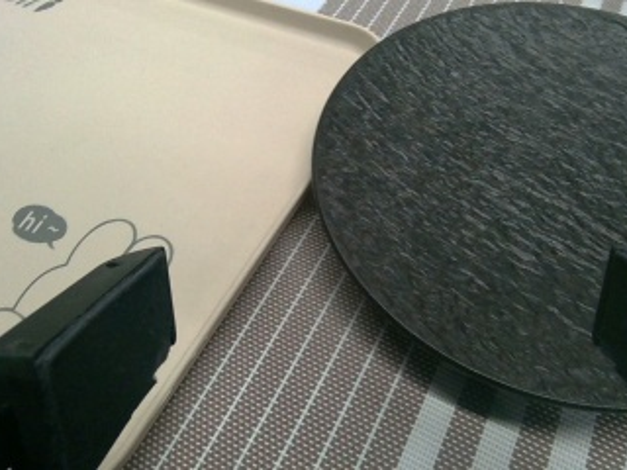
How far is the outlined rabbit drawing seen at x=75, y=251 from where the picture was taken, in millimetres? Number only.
207

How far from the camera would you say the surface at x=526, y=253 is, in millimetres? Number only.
169

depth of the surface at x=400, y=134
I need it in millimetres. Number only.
201

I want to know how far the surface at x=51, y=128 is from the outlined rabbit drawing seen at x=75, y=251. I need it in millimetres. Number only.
90

